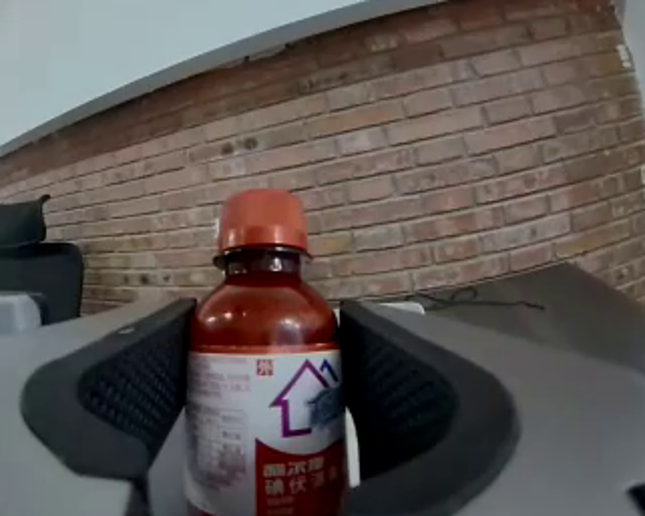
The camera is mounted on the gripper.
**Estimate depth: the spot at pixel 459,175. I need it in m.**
Looks like 0.678 metres.

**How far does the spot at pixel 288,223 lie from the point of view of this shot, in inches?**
3.7 inches.

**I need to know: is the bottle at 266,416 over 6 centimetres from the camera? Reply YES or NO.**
YES

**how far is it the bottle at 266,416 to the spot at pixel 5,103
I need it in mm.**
Estimated: 1532 millimetres.

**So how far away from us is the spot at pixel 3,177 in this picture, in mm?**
Its depth is about 1007 millimetres.

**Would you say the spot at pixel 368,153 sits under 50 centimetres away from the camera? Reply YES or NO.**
NO

